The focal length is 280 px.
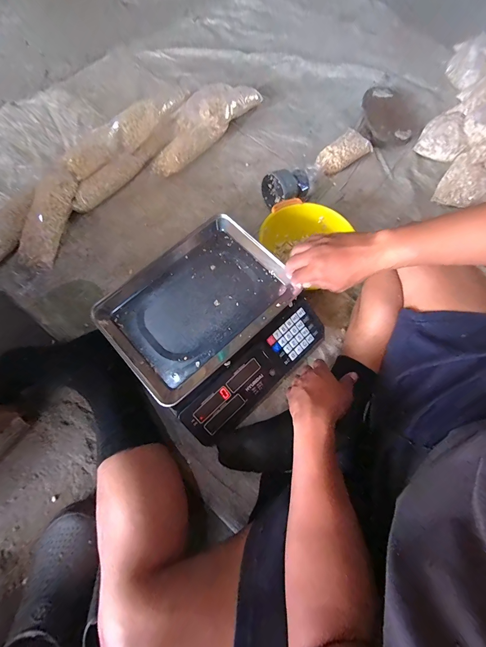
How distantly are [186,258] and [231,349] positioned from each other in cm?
21.1

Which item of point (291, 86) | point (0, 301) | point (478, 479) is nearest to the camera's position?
point (478, 479)

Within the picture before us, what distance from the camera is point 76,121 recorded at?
0.868 metres

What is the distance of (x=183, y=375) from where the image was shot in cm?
48.5

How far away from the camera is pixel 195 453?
20.61 inches

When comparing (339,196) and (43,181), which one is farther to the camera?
(339,196)

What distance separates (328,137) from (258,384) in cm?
79.0

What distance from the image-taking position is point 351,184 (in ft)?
2.575

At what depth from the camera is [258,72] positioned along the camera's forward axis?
100.0 cm

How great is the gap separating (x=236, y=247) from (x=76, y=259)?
16.22 inches

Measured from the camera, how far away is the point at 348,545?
1.046ft

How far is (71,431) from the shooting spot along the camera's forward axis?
1.800ft

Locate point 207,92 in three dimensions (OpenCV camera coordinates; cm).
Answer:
(-10.4, -67.7, 83.0)

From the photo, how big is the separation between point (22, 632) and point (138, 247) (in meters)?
0.681

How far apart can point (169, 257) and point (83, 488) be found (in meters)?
0.457

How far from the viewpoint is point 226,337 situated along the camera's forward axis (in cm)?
51.2

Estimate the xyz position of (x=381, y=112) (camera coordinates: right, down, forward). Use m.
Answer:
(0.434, -0.664, 0.889)

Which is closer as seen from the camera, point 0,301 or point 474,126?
point 0,301

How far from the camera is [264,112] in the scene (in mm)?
896

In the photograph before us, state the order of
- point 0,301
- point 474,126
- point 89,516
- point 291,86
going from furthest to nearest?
point 291,86
point 474,126
point 0,301
point 89,516

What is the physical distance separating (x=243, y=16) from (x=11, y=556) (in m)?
1.822

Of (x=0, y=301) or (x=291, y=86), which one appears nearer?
(x=0, y=301)

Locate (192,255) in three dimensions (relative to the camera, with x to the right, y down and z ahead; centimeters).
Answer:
(-10.3, -13.7, 57.4)
